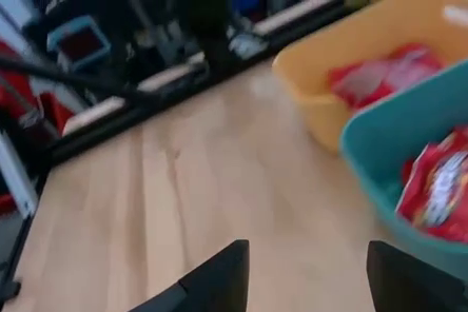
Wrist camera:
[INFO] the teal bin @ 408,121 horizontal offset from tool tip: Right by 0.10m.
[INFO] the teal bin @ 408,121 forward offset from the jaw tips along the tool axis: 0.19m.
